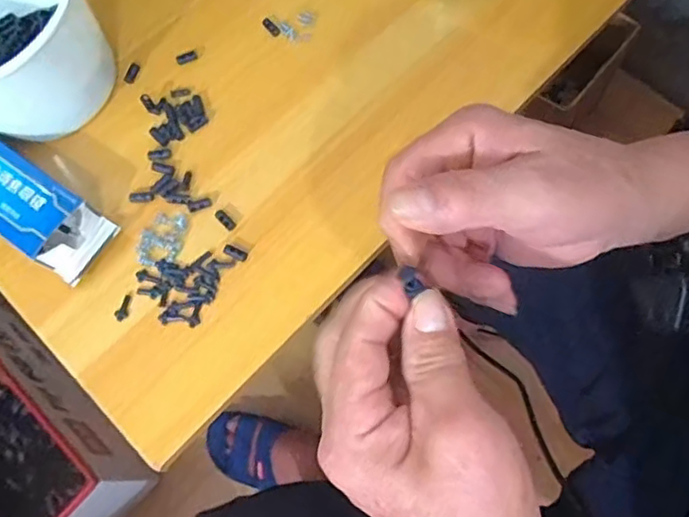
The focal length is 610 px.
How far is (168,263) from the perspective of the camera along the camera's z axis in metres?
0.488

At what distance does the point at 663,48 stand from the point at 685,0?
0.340 ft

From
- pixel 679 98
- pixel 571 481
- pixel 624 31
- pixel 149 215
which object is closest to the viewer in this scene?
pixel 571 481

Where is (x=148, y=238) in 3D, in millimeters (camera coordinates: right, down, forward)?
(-154, -17, 494)

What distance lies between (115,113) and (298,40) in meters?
0.171

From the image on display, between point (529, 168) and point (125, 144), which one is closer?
point (529, 168)

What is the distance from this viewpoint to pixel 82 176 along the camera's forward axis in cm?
52.8

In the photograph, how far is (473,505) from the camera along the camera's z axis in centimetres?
21.3

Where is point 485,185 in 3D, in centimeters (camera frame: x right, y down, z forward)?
(5.5, -2.9, 23.0)

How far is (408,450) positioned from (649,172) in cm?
15.4

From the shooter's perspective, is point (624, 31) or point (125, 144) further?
point (624, 31)

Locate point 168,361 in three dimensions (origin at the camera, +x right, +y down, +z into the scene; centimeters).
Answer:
(-12.9, 7.5, 46.6)

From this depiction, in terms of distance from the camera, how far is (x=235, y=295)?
1.567 feet

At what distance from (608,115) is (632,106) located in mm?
50

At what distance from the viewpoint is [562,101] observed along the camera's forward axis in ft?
3.636

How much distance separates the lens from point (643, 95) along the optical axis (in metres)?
1.057

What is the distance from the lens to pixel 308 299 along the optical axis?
47.7cm

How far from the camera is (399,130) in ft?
1.715

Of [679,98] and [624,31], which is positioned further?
[679,98]

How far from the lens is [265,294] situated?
18.81 inches

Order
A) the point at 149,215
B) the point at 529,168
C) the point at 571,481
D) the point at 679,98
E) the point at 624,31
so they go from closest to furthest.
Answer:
the point at 529,168, the point at 571,481, the point at 149,215, the point at 624,31, the point at 679,98

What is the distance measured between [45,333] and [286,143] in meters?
0.235

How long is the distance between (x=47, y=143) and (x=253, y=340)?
0.251 metres
